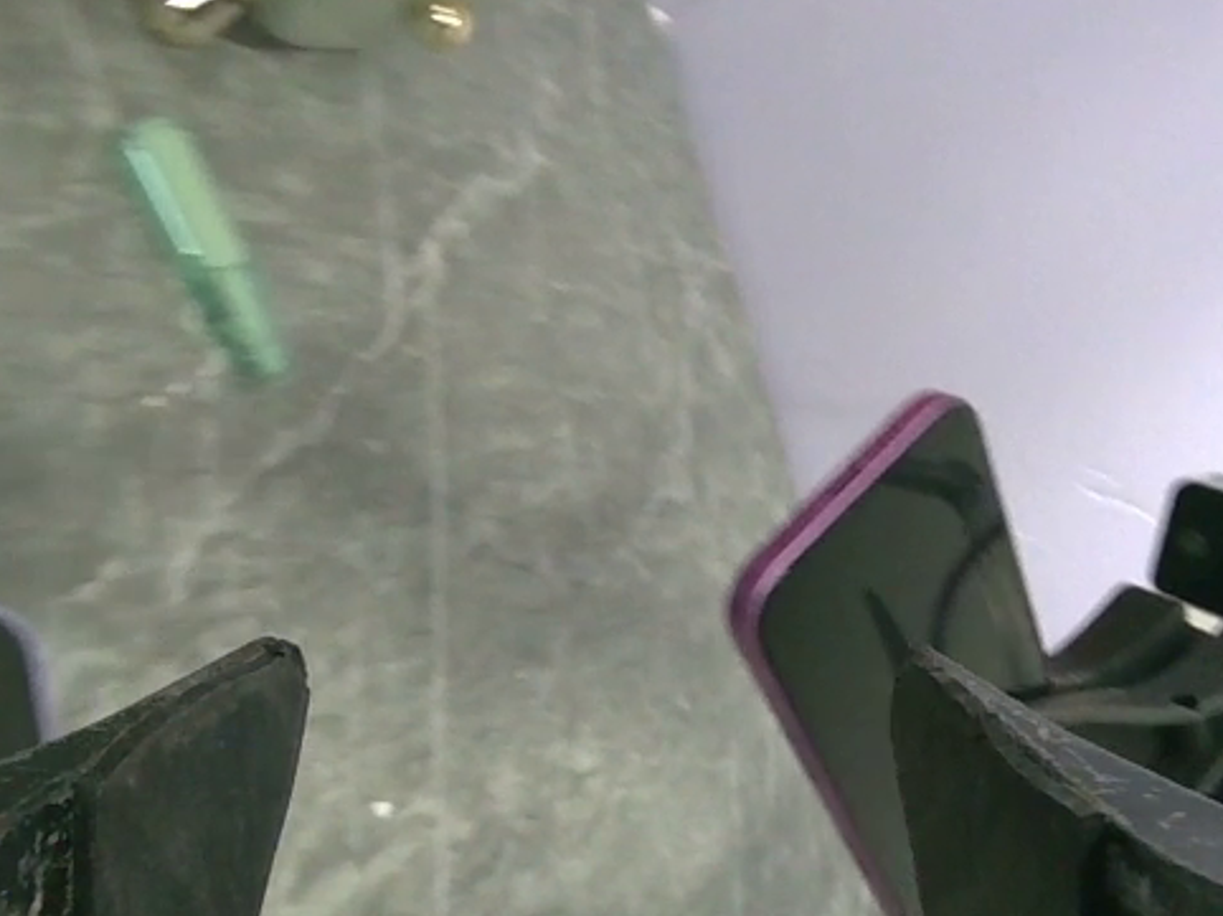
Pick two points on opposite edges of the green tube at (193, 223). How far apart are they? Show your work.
Actual size: about 8.5 cm
Opposite edges: (142, 121), (270, 377)
Size in pixels = sqrt((270 - 142)^2 + (377 - 121)^2) = 286 px
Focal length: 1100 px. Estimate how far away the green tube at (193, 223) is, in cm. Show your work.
Depth = focal length * actual size / size in pixels = 1100 * 8.5 / 286 = 32.7 cm
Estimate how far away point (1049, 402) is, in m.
0.761
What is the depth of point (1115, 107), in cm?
72.9
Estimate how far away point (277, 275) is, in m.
0.383
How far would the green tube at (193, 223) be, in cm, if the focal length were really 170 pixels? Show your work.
Depth = focal length * actual size / size in pixels = 170 * 8.5 / 286 = 5.1 cm
